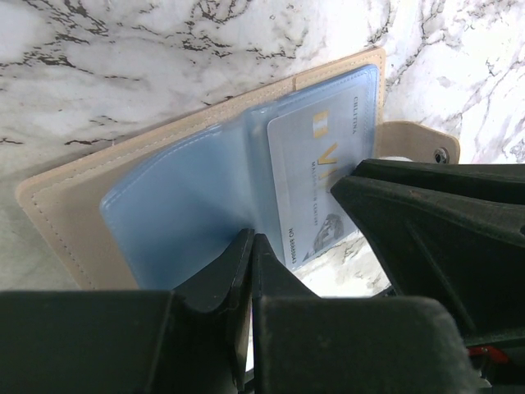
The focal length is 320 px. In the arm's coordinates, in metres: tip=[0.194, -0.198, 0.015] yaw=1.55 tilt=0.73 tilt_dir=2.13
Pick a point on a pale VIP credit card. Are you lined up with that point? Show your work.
Pale VIP credit card: pixel (320, 141)
Going straight down, the gripper lands at: (243, 235)
Gap right in the image ≈ 0.038 m
Gap up in the image ≈ 0.041 m
Image right, in the arm's axes = (cos(yaw), sin(yaw)) = (cos(1.55), sin(1.55)) = (0.021, 1.000)
Image up, in the arm's axes = (-sin(yaw), cos(yaw)) = (-1.000, 0.021)
Move = gap right · image right + gap up · image up = 0.038 · (0.021, 1.000) + 0.041 · (-1.000, 0.021) = (-0.040, 0.039) m
Goal = tip + move = (0.194, -0.198) + (-0.040, 0.039) = (0.154, -0.159) m
Length of the move = √((-0.040)² + 0.039²) = 0.056 m
Lined up (within 0.02 m)? 0.056 ≥ 0.02, so no
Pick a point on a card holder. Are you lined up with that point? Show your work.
Card holder: pixel (181, 205)
Going straight down, the gripper lands at: (243, 235)
Gap right in the image ≈ -0.032 m
Gap up in the image ≈ 0.031 m
Image right, in the arm's axes = (cos(yaw), sin(yaw)) = (cos(1.55), sin(1.55)) = (0.021, 1.000)
Image up, in the arm's axes = (-sin(yaw), cos(yaw)) = (-1.000, 0.021)
Move = gap right · image right + gap up · image up = -0.032 · (0.021, 1.000) + 0.031 · (-1.000, 0.021) = (-0.032, -0.031) m
Goal = tip + move = (0.194, -0.198) + (-0.032, -0.031) = (0.162, -0.229) m
Length of the move = √((-0.032)² + (-0.031)²) = 0.045 m
Lined up (within 0.02 m)? 0.045 ≥ 0.02, so no
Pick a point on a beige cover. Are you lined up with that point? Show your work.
Beige cover: pixel (61, 199)
Going straight down, the gripper lands at: (243, 235)
Gap right in the image ≈ -0.066 m
Gap up in the image ≈ 0.044 m
Image right, in the arm's axes = (cos(yaw), sin(yaw)) = (cos(1.55), sin(1.55)) = (0.021, 1.000)
Image up, in the arm's axes = (-sin(yaw), cos(yaw)) = (-1.000, 0.021)
Move = gap right · image right + gap up · image up = -0.066 · (0.021, 1.000) + 0.044 · (-1.000, 0.021) = (-0.045, -0.065) m
Goal = tip + move = (0.194, -0.198) + (-0.045, -0.065) = (0.149, -0.263) m
Length of the move = √((-0.045)² + (-0.065)²) = 0.079 m
Lined up (within 0.02 m)? 0.079 ≥ 0.02, so no
